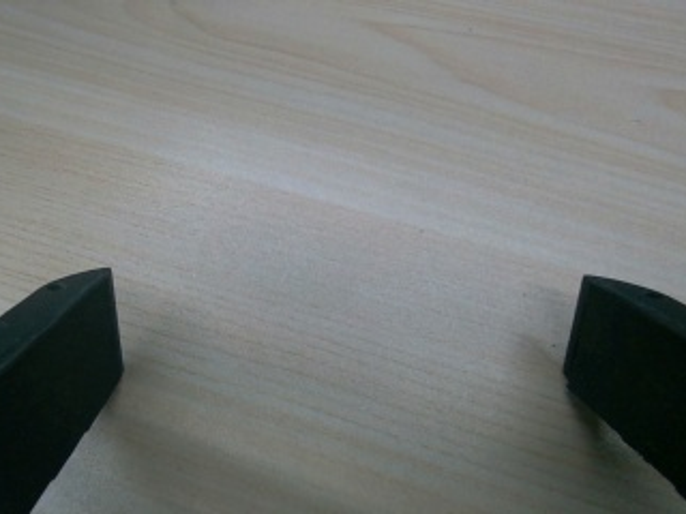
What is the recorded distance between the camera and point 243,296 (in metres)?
0.070

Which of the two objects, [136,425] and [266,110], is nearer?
[136,425]

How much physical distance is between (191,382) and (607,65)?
0.337 feet

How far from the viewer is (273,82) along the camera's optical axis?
3.63 inches

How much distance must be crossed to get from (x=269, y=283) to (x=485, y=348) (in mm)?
33

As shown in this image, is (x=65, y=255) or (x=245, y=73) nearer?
(x=65, y=255)

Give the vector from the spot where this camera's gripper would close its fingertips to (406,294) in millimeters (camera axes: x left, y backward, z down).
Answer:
(-12, 40, -1)

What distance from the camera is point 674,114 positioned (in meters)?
0.096

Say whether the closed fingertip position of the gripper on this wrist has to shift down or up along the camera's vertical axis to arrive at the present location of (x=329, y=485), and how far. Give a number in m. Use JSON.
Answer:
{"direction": "down", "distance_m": 0.023}

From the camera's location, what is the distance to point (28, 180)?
76 mm

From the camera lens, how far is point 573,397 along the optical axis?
0.068m

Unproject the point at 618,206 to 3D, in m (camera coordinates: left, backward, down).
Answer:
(-0.047, -0.084, -0.009)

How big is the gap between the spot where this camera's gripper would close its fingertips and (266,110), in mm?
44

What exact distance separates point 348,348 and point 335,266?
1.3 cm

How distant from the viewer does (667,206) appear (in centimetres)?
8.5

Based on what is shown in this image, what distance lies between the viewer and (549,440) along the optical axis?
6.5 centimetres

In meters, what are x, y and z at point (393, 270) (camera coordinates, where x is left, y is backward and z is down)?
(-0.008, -0.075, 0.002)

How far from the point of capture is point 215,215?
0.077 m

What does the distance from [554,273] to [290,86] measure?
0.059 meters

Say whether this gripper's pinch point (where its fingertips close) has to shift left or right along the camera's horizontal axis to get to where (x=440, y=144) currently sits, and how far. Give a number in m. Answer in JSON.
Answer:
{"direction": "right", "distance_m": 0.020}

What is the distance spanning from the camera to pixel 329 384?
6.5 cm

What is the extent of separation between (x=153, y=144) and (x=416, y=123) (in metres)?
0.049

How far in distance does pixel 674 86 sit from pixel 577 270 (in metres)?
0.052

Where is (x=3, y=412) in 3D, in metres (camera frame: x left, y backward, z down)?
(0.030, -0.038, 0.014)

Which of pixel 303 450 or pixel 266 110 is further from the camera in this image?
pixel 266 110
